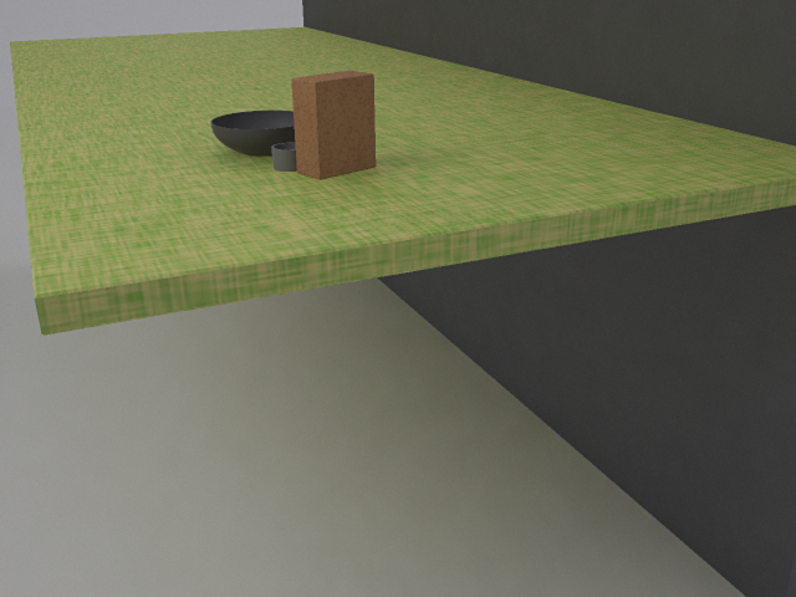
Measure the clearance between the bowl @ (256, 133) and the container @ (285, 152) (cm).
1.4 cm
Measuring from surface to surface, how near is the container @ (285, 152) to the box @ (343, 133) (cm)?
0.7 cm
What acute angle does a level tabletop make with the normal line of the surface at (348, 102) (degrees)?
0 degrees
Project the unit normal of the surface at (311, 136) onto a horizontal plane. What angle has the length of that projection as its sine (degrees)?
90 degrees
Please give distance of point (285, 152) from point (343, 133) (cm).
6.5 cm
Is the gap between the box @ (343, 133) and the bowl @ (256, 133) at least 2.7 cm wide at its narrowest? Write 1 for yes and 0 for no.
1
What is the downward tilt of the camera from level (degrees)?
23 degrees
